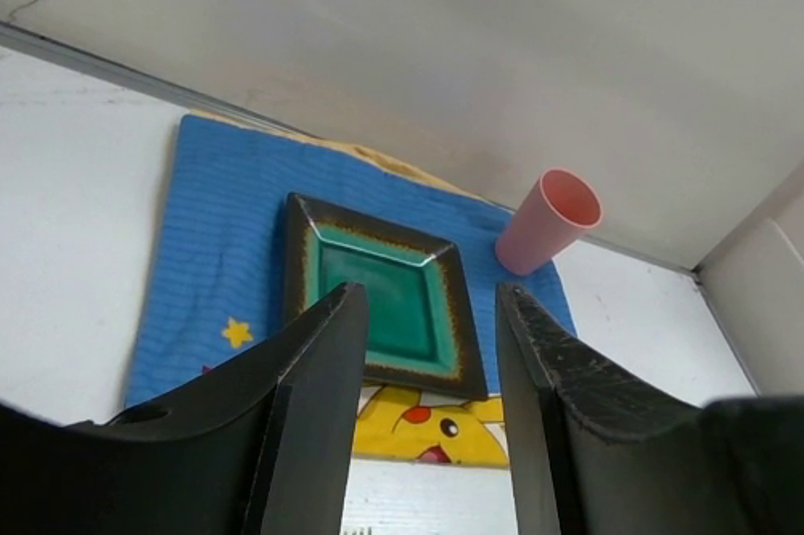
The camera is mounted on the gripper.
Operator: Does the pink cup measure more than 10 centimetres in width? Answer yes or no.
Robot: No
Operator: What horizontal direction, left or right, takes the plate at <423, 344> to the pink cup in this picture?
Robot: Right
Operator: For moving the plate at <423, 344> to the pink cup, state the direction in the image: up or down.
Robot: Up
